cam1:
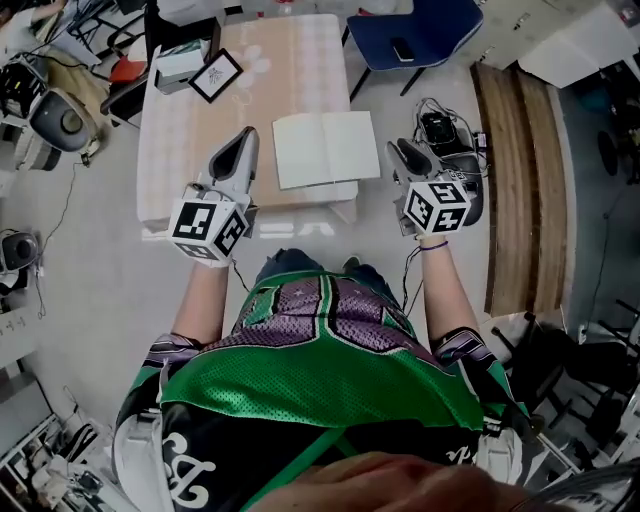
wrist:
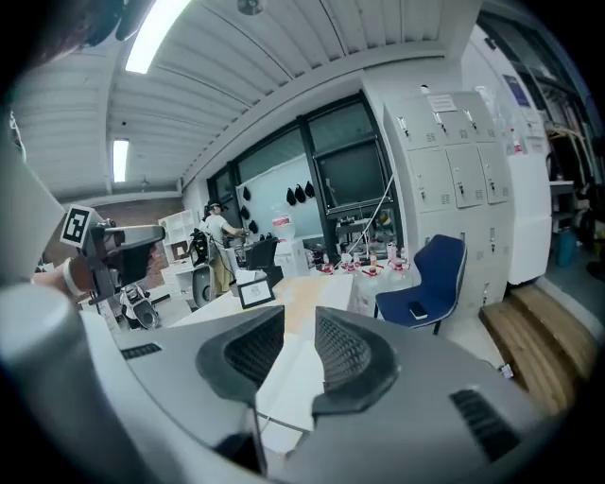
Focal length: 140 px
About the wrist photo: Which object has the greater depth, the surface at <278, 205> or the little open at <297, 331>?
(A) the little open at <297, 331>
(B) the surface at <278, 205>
(B) the surface at <278, 205>
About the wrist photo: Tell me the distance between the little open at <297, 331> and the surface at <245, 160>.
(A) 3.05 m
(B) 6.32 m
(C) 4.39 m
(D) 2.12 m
(A) 3.05 m
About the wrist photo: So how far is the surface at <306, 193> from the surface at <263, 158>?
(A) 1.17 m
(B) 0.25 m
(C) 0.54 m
(A) 1.17 m
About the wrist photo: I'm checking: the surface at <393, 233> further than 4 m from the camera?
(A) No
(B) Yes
(A) No
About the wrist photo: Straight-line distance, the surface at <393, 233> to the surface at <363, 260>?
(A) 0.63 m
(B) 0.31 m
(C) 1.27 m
(A) 0.63 m
